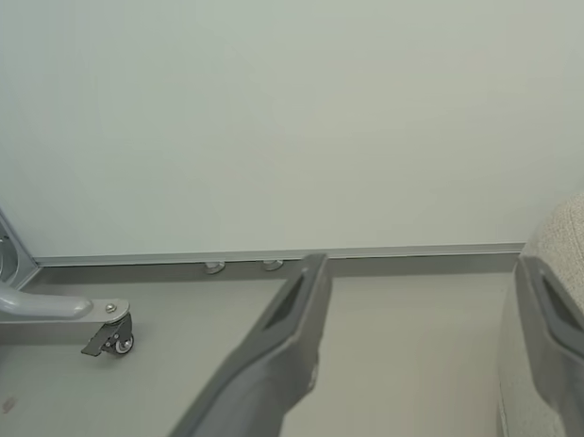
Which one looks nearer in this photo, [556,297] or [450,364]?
[556,297]

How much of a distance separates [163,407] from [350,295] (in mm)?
316

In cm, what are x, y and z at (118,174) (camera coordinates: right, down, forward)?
(-25.3, -6.5, 77.4)

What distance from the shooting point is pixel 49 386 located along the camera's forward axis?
768 mm

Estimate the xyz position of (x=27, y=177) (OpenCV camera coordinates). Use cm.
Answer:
(-39.4, -6.2, 81.1)

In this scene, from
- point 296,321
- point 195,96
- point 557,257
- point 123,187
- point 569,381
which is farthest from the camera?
point 123,187

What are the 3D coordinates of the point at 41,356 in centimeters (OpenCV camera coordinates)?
(-38.6, 22.0, 82.7)

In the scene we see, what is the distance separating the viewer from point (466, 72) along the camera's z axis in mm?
566

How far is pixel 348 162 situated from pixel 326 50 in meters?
0.160

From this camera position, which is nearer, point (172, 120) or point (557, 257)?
point (557, 257)

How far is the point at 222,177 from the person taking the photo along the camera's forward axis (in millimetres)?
737

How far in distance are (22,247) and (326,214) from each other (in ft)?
1.751

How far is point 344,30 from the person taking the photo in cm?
57.5

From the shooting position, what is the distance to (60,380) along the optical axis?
2.542 feet

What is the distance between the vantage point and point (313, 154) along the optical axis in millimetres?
682

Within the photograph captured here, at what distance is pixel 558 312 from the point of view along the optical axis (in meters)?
0.079

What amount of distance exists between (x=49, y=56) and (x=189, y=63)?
183 mm

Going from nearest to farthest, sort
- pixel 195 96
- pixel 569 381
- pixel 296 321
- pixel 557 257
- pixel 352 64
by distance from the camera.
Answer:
1. pixel 569 381
2. pixel 296 321
3. pixel 557 257
4. pixel 352 64
5. pixel 195 96

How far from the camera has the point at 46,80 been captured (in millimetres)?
705

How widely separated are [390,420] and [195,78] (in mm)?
514

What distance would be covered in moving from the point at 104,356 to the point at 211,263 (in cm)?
22.0

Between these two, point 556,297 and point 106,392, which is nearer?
point 556,297

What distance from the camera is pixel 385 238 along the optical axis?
0.742 m
